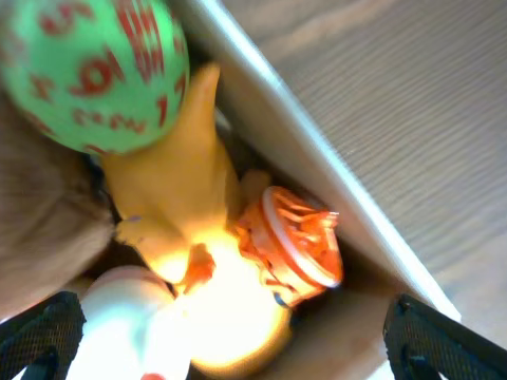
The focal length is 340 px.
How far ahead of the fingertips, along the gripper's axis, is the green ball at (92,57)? 41 millimetres
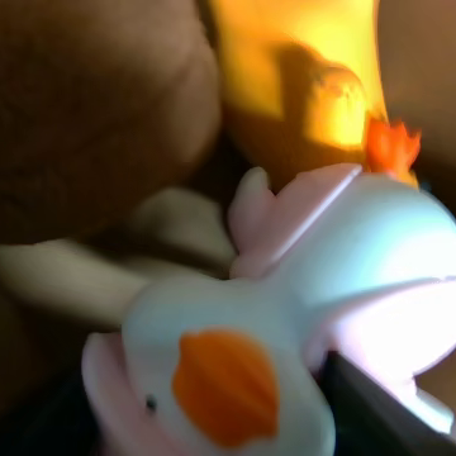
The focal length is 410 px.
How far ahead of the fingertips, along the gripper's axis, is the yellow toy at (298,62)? 53 millimetres
